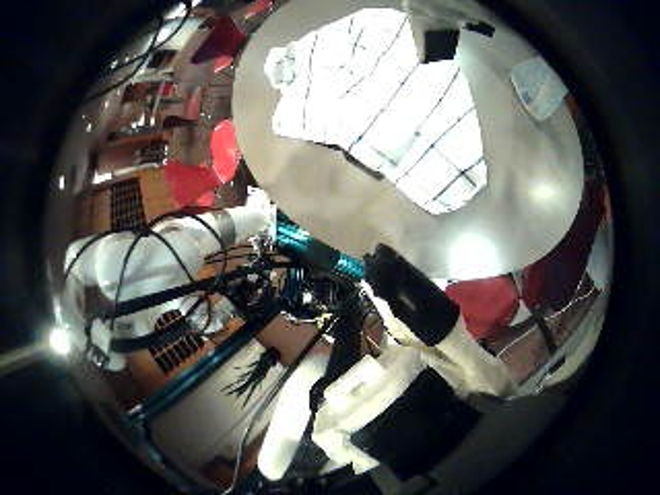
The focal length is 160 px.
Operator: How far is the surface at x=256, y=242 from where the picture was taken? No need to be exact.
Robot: 18 in
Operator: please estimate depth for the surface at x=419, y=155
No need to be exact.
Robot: 7 in
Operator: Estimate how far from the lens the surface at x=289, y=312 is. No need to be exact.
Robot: 25 in
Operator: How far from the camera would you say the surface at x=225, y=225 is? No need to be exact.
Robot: 13 in
